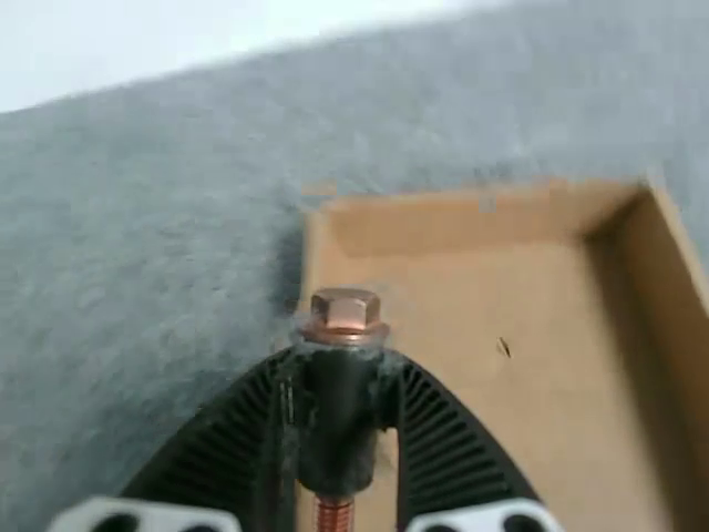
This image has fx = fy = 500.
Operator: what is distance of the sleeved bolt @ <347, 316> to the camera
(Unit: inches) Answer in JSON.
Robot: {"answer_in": 4.5}
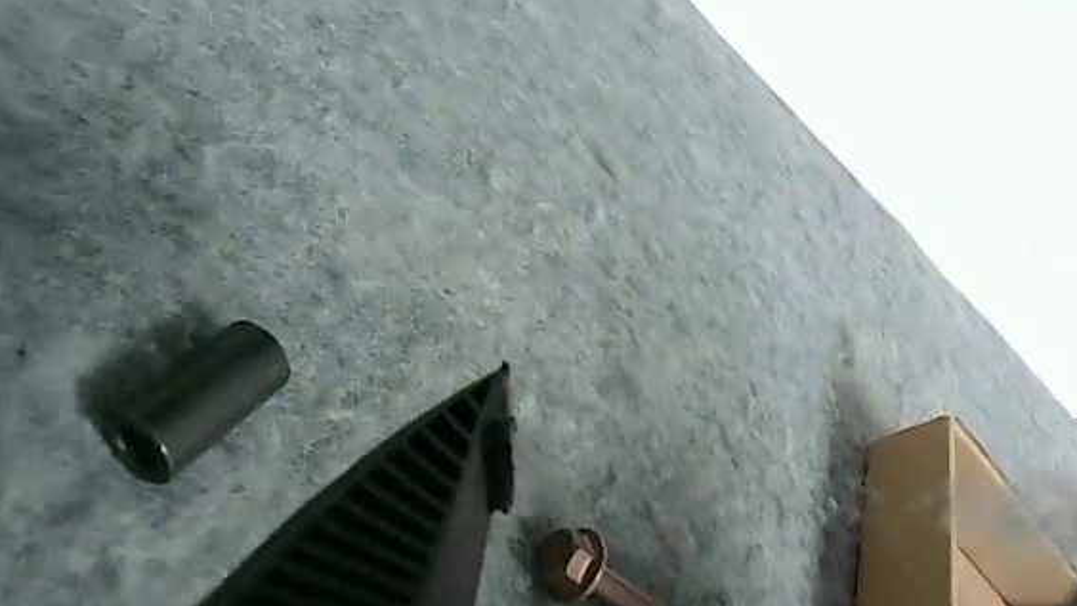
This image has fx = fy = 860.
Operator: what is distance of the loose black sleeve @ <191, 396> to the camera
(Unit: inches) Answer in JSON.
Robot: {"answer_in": 6.5}
